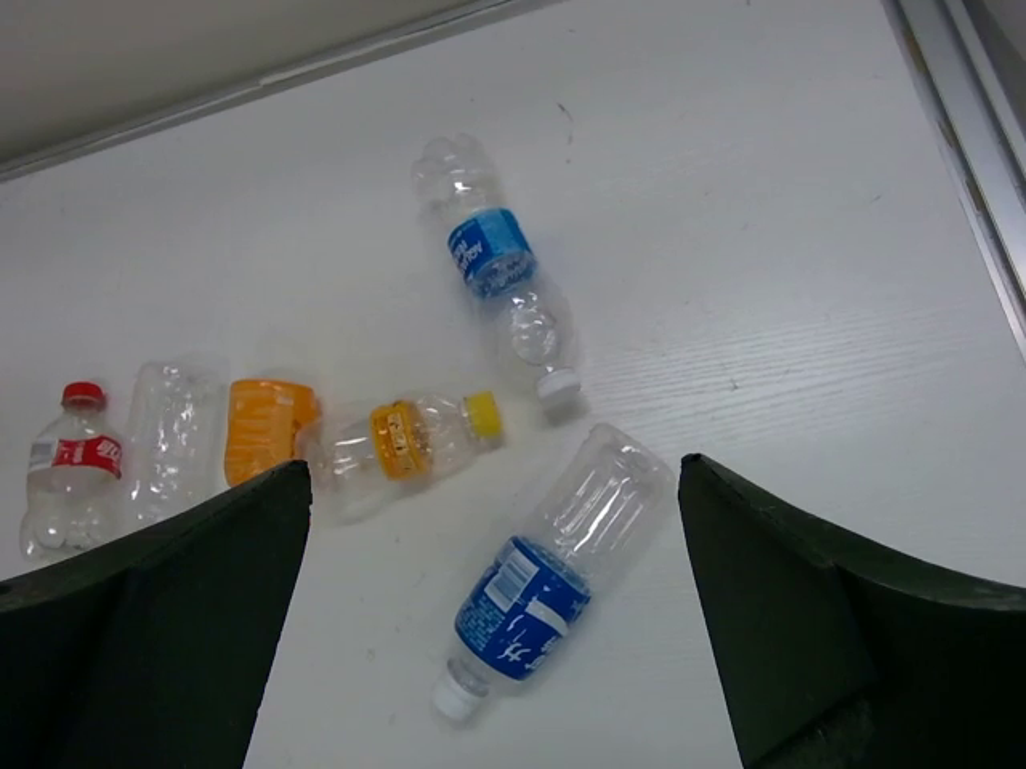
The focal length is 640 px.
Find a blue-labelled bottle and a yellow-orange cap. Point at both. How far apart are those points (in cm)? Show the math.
Blue-labelled bottle: pixel (603, 508), depth ~ 39.0 cm
Yellow-orange cap: pixel (483, 409), depth ~ 44.7 cm
Gap in the image plane ~ 9.7 cm
Depth gap = 44.7 - 39.0 = 5.7 cm
Distance = sqrt(gap in the image plane**2 + depth gap**2) = sqrt(9.7**2 + 5.7**2) = 11.3 cm
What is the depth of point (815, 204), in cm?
46.3
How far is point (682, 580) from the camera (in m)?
0.416
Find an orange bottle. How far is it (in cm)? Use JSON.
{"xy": [268, 409], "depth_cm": 46.8}
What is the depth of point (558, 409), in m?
0.469
